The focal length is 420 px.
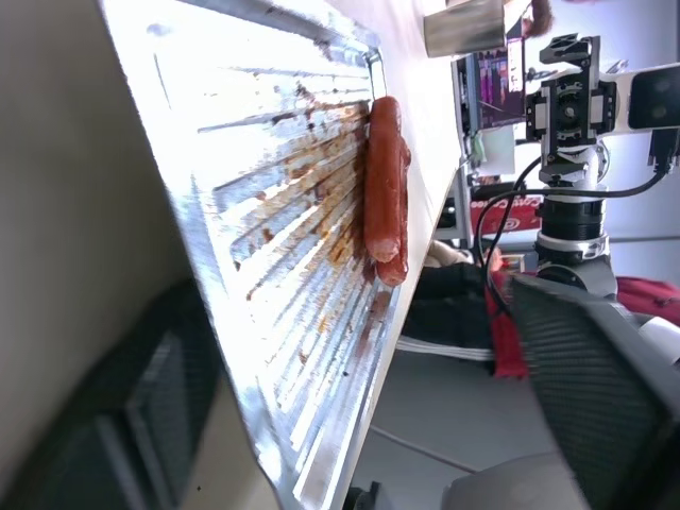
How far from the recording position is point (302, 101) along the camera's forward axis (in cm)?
13.0

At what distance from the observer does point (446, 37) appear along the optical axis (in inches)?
18.56

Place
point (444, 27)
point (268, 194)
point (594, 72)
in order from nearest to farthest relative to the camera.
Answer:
point (268, 194) → point (594, 72) → point (444, 27)

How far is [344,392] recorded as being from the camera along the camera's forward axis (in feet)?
0.492

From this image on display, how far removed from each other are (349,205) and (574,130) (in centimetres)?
26.8

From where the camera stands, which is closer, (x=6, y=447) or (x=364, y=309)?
(x=6, y=447)

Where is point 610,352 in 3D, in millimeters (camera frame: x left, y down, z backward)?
(-43, 15, -67)

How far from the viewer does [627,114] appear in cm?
31.8

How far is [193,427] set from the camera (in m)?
0.069

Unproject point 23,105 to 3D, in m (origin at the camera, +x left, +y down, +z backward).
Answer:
(0.051, -0.024, -0.066)

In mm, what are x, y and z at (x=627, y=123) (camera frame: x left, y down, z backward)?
(-223, -103, -321)

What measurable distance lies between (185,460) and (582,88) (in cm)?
37.8

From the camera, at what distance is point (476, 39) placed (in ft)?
1.501

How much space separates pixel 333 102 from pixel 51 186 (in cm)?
11.2

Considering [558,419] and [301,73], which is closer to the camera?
[558,419]

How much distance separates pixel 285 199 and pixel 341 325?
2.30 inches

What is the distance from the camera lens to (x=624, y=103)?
0.317 m

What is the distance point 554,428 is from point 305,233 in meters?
0.080

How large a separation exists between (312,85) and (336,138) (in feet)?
0.087

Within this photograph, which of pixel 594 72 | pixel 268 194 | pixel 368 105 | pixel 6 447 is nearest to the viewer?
pixel 6 447

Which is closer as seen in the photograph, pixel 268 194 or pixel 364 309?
pixel 268 194

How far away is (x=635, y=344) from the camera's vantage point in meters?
0.066

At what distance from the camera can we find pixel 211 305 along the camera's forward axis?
0.065 m
